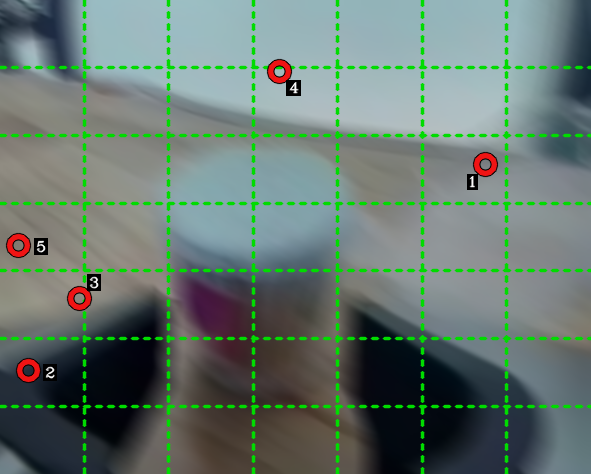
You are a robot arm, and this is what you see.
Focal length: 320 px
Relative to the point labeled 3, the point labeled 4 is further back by 54.9 cm.
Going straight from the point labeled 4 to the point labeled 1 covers 58.1 cm.
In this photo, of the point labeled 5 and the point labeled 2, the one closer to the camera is the point labeled 2.
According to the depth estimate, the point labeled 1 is 26.0 cm from the camera.
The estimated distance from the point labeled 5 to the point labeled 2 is 16.0 cm.
